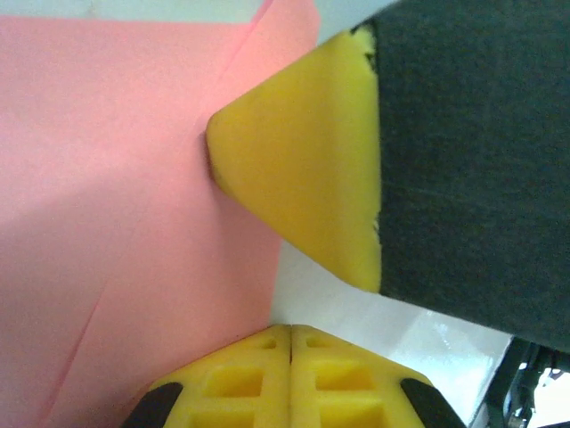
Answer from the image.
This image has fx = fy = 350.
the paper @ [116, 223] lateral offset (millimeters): 32 left
